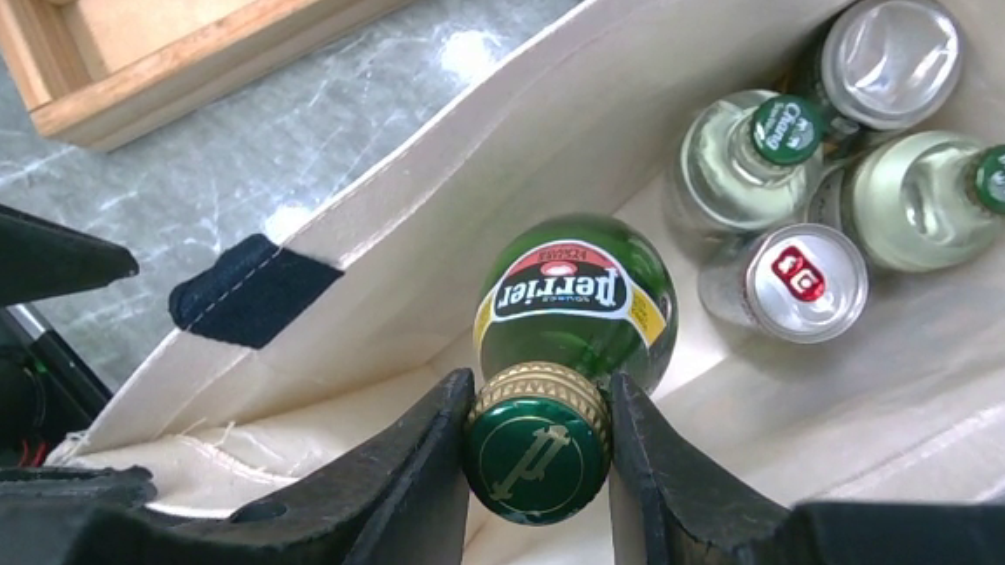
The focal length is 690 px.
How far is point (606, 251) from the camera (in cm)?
19.1
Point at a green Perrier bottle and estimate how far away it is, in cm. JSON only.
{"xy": [576, 307], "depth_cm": 17.6}
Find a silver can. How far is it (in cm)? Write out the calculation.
Position in the image: (793, 285)
Endpoints: (783, 229), (783, 337)
Apparent span = 337 - 229 = 108 px
Physical span ≈ 4.7 cm
Distance from the camera = focal length × physical span / apparent span = 690 × 4.7 / 108 = 30.0 cm
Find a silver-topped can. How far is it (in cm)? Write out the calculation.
Position in the image: (883, 68)
Endpoints: (840, 16), (916, 124)
Apparent span = √((916 - 840)² + (124 - 16)²) = 132 px
Physical span ≈ 5.4 cm
Distance from the camera = focal length × physical span / apparent span = 690 × 5.4 / 132 = 28.2 cm
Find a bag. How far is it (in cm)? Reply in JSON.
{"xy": [932, 403], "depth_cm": 22.1}
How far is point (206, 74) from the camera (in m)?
0.41
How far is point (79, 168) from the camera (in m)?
0.45
